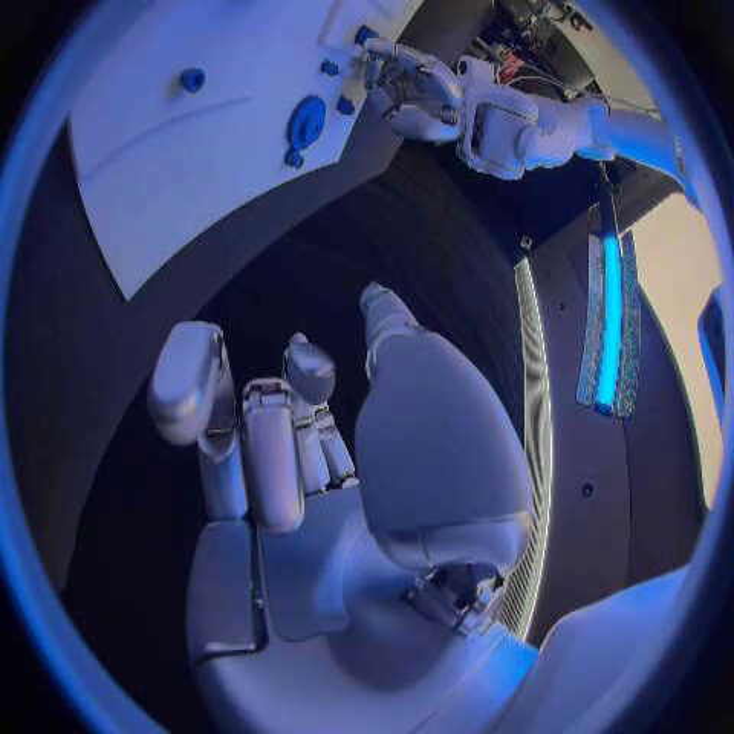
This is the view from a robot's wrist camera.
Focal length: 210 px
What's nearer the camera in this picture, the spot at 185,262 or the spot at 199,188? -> spot at 199,188
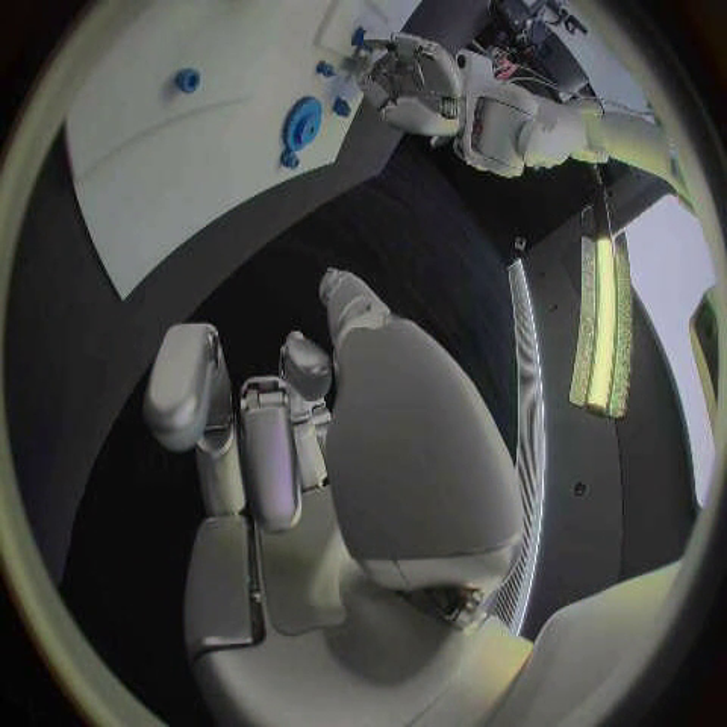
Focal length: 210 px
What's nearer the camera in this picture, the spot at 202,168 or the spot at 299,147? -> spot at 202,168
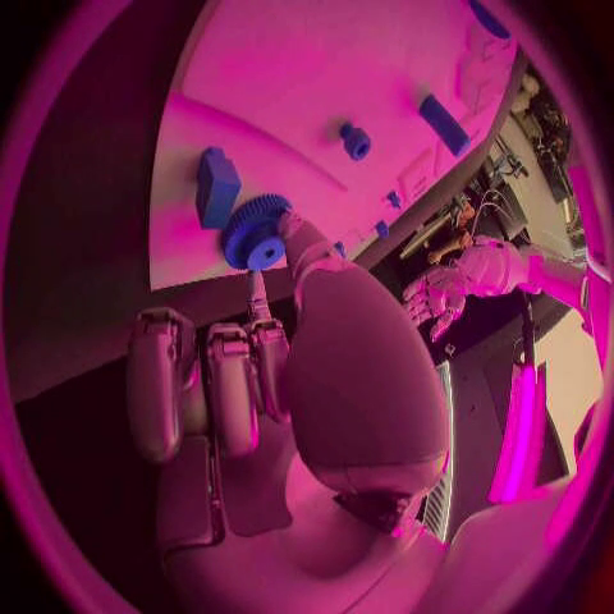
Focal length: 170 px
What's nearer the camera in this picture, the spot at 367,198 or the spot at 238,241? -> spot at 238,241
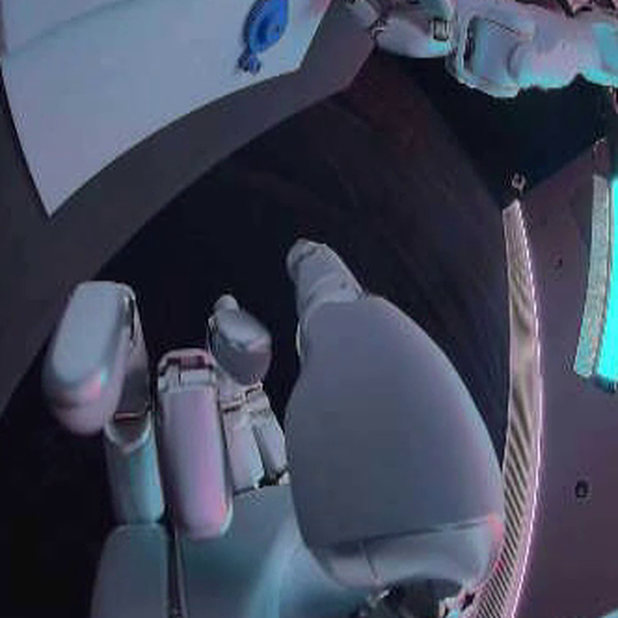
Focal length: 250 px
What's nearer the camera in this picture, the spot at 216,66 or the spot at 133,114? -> spot at 133,114
